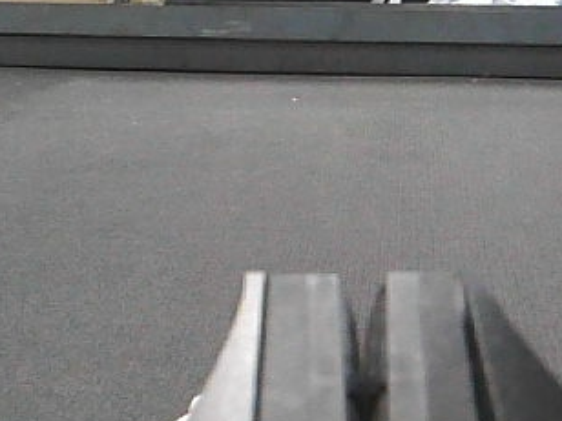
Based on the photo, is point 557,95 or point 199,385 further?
point 557,95

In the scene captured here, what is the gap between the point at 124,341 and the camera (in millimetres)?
480

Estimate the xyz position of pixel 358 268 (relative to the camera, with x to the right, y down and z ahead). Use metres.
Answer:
(0.046, 0.035, 0.546)

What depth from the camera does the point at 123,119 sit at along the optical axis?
86.5cm

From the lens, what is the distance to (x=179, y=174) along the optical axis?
718 millimetres

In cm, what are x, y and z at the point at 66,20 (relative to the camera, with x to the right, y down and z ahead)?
(-24.4, -21.8, 104.4)

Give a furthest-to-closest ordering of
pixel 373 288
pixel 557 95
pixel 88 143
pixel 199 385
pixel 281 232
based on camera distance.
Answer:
pixel 557 95 → pixel 88 143 → pixel 281 232 → pixel 373 288 → pixel 199 385

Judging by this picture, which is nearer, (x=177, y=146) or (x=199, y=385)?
(x=199, y=385)

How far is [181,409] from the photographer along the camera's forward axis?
1.388 feet

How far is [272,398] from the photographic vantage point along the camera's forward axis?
0.09 metres

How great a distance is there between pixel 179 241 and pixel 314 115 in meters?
0.30

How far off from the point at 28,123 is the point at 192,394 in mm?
503

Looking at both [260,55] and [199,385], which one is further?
[260,55]

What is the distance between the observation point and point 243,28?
1.01 metres

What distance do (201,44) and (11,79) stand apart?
0.693ft

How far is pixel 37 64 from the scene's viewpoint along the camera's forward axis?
1078 mm

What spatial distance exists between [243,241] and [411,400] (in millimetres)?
501

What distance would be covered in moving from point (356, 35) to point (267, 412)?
92.7 centimetres

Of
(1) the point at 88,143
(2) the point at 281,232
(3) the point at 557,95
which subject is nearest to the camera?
(2) the point at 281,232

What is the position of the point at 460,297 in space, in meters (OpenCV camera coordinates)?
(0.021, 0.010, 0.106)

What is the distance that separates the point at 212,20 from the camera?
1016 mm

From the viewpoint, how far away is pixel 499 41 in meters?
0.96

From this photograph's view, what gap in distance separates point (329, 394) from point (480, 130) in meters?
0.73
